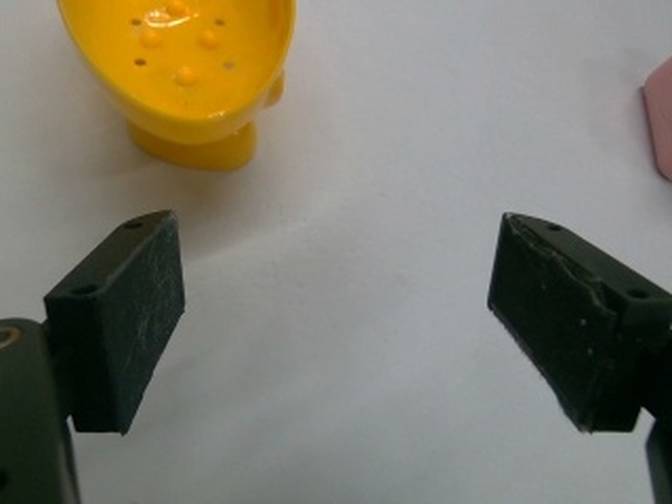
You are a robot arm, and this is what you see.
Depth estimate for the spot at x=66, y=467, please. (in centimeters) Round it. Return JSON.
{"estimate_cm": 5}
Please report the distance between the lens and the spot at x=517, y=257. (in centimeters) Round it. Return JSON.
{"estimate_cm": 10}
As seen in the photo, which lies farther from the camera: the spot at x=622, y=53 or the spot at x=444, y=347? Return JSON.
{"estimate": "spot at x=622, y=53"}
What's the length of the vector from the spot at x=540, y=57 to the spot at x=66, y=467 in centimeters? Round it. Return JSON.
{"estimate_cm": 30}
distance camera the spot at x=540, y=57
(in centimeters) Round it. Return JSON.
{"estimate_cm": 27}
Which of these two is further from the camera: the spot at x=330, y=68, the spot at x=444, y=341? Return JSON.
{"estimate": "spot at x=330, y=68"}
